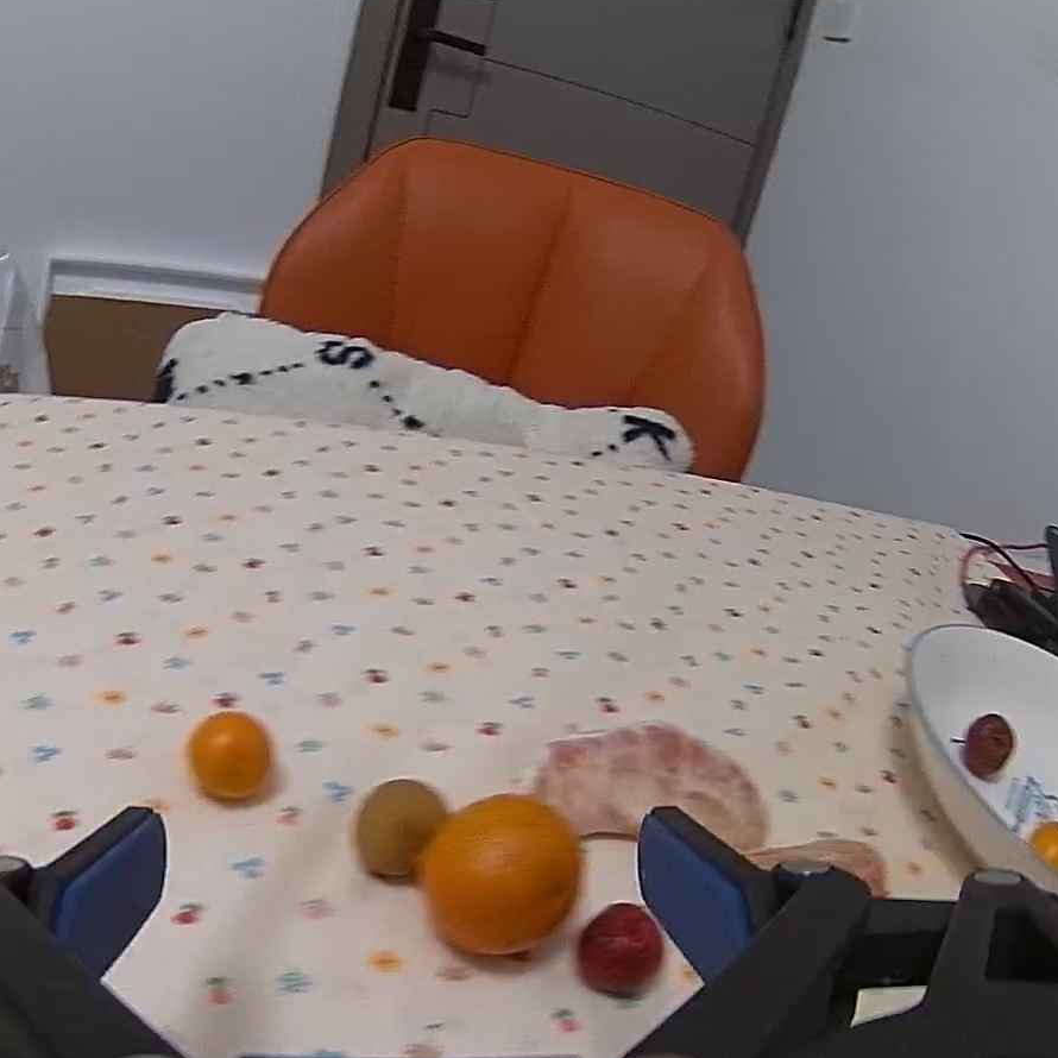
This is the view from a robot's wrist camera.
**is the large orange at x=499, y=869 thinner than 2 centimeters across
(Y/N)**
N.

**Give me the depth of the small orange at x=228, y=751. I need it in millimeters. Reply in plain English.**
In camera coordinates, the small orange at x=228, y=751 has a depth of 245 millimeters.

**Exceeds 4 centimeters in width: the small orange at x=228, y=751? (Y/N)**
N.

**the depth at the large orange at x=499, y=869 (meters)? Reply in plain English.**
The camera sees the large orange at x=499, y=869 at a depth of 0.210 meters.

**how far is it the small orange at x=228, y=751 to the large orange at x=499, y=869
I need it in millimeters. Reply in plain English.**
The Euclidean distance from the small orange at x=228, y=751 to the large orange at x=499, y=869 measures 84 millimeters.

